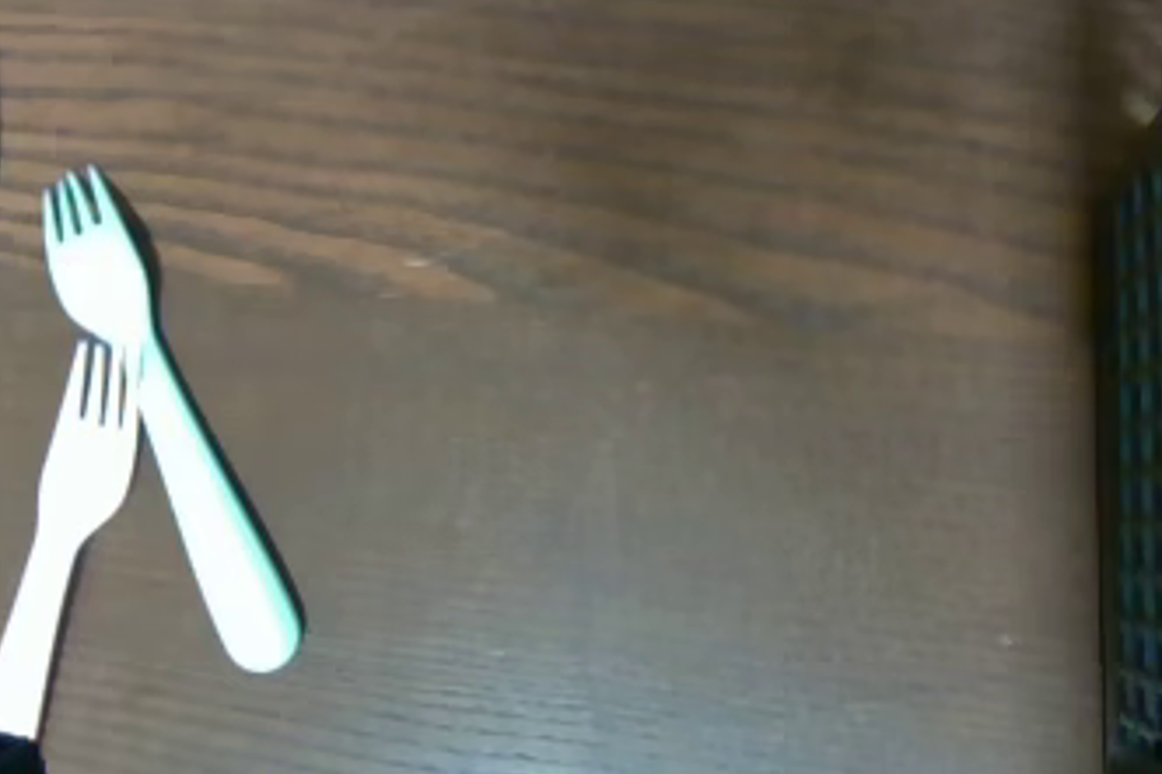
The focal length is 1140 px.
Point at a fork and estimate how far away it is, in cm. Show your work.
Position in the image: (96, 271)
Edges: (58, 182), (274, 665)
Apparent size = sqrt((274 - 58)^2 + (665 - 182)^2) = 529 px
Physical size ≈ 15.9 cm
Depth = focal length * physical size / apparent size = 1140 * 15.9 / 529 = 34.3 cm
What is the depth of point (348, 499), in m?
0.328
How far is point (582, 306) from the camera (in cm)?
32.7
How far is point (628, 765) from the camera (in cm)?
31.3
